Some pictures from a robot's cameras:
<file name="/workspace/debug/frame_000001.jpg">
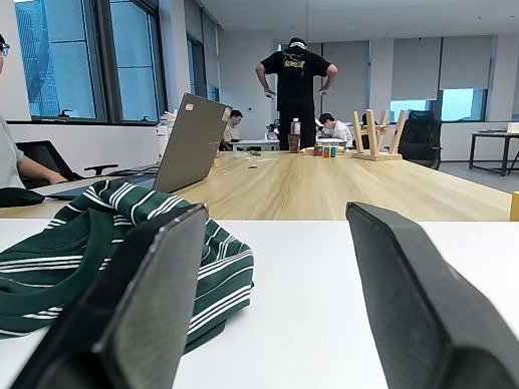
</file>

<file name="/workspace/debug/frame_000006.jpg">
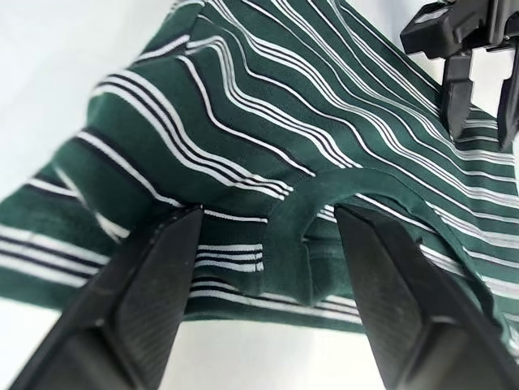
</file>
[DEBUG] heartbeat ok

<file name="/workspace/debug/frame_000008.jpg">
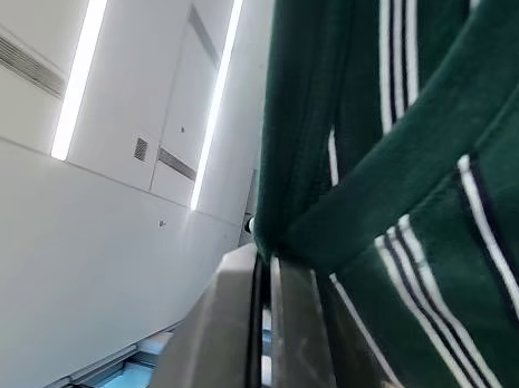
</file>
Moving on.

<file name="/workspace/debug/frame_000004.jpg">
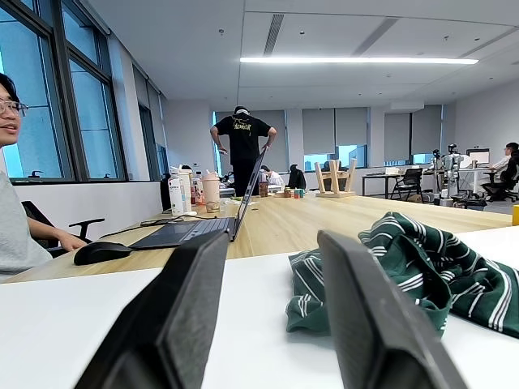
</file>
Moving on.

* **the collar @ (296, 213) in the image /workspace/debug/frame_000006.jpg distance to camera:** 12 cm
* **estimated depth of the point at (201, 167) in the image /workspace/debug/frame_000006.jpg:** 10 cm
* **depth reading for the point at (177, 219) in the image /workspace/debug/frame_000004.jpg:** 83 cm
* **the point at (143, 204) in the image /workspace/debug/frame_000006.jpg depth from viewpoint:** 9 cm
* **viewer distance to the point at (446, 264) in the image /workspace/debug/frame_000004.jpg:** 24 cm
